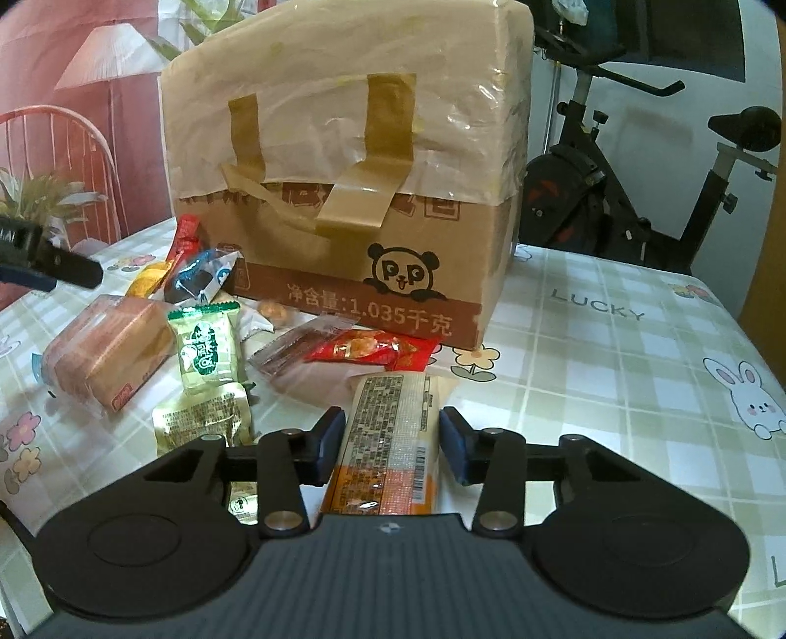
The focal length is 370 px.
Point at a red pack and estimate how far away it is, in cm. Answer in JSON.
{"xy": [386, 349], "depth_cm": 21.4}
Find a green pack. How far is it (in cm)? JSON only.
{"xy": [209, 358], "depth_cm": 19.4}
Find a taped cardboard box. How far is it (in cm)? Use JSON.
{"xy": [348, 143], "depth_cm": 19.2}
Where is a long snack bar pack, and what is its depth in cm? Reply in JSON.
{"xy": [386, 469], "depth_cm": 11.3}
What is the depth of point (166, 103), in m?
0.227
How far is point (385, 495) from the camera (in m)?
0.103
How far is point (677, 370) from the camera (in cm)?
20.4
